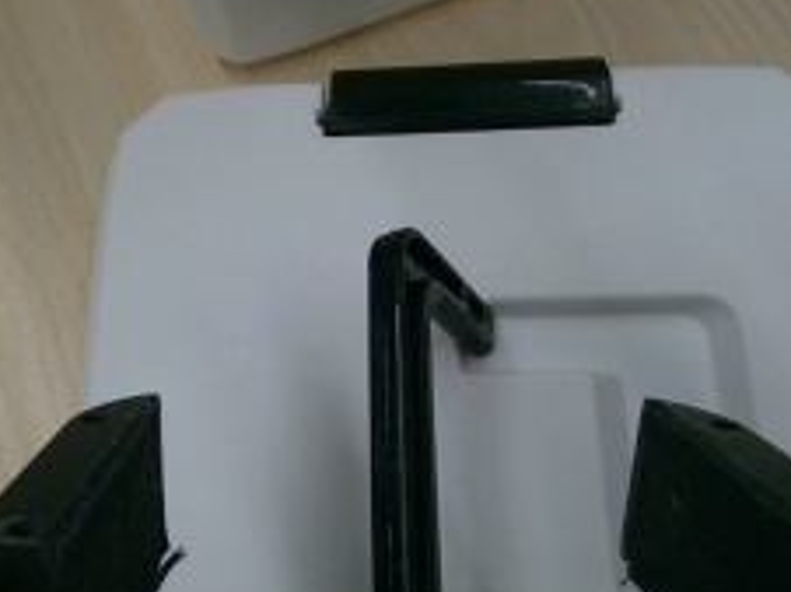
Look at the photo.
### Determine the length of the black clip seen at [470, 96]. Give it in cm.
6.8 centimetres

